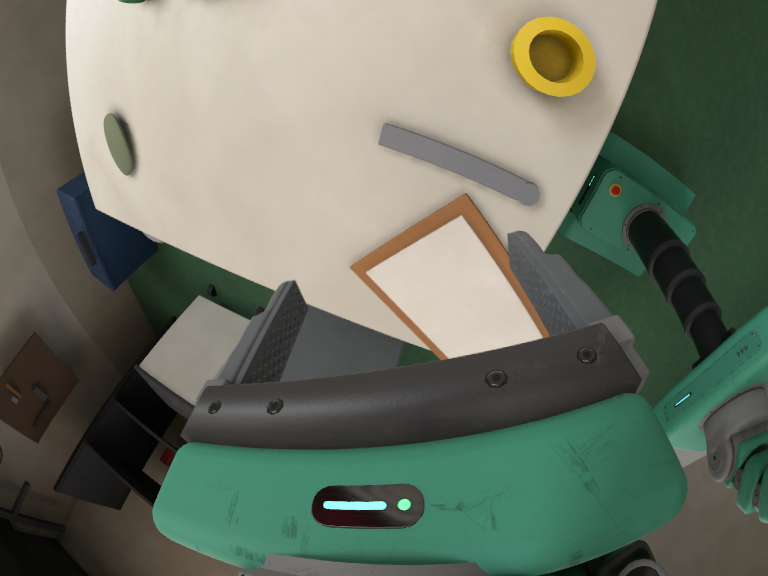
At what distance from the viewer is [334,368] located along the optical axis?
1.460 m

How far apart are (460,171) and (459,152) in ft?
0.093

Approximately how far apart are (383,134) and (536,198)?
9.38 inches

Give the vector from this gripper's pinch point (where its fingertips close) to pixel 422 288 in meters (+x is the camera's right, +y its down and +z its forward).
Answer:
(0.063, 0.009, 0.404)

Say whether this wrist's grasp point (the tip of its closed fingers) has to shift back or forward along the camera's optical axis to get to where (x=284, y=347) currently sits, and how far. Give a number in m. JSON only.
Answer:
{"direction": "back", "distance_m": 0.021}

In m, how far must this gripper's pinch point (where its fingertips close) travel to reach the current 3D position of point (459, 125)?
0.315

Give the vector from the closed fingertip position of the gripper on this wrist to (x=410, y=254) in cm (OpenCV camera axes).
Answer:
(3.7, -5.0, 36.3)

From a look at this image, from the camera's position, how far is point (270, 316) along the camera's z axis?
0.426 ft

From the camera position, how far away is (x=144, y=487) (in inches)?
74.92

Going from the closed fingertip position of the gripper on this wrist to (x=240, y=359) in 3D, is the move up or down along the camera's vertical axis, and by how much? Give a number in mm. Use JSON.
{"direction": "down", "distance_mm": 35}

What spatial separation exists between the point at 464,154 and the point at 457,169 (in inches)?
0.99

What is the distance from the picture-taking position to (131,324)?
3.201m

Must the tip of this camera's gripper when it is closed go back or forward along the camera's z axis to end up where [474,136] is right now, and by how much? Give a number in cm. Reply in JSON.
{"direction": "forward", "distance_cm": 21.4}

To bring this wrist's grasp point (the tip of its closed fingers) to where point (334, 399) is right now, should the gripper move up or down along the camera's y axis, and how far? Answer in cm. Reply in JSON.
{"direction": "down", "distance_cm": 3.2}

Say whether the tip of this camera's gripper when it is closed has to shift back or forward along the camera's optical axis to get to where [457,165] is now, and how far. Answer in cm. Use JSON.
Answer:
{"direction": "forward", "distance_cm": 24.0}

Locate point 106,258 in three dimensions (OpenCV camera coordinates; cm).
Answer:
(-214.2, -22.8, 162.8)

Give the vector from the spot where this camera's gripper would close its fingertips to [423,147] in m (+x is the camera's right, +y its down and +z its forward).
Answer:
(0.047, -0.189, 0.238)

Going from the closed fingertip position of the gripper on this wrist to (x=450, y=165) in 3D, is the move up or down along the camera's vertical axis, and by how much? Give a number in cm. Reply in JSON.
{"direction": "up", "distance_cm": 16.5}

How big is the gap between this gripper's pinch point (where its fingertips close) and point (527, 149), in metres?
0.330

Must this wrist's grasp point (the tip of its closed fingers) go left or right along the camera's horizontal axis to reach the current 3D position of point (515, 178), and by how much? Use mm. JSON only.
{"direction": "right", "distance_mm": 175}
